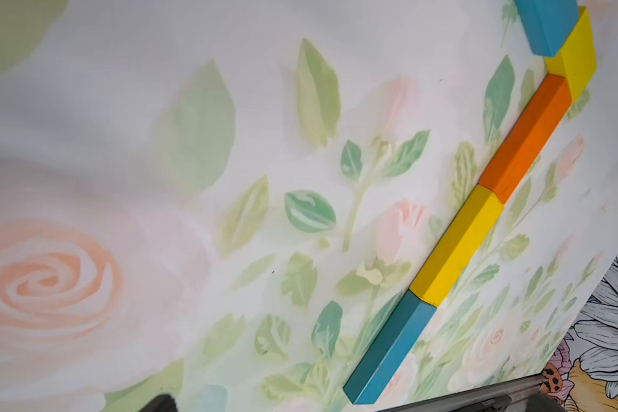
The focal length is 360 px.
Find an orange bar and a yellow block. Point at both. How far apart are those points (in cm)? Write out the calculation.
Orange bar: pixel (549, 104), depth ~ 24.9 cm
Yellow block: pixel (482, 208), depth ~ 25.2 cm
Offset in the image plane ~ 8.2 cm
Depth offset = 25.2 - 24.9 = 0.3 cm
Distance = sqrt(offset in the image plane**2 + depth offset**2) = sqrt(8.2**2 + 0.3**2) = 8.2 cm
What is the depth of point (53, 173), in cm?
11.0
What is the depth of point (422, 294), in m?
0.260
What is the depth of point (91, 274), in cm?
12.9
